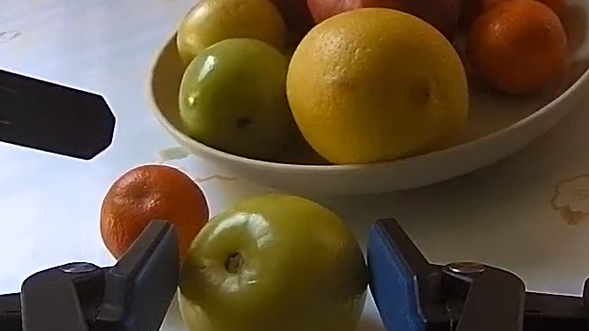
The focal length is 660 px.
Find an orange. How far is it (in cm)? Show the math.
Pixel: (144, 195)
Endpoints: (99, 211), (208, 210)
Apparent span = √((208 - 99)² + (211 - 210)²) = 109 px
True span ≈ 3.5 cm
Distance = focal length × true span / apparent span = 660 × 3.5 / 109 = 21.2 cm
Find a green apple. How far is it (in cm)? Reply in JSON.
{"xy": [276, 271], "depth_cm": 12.7}
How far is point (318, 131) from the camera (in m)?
0.195
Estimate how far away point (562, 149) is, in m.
0.215
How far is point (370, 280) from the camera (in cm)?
13.4
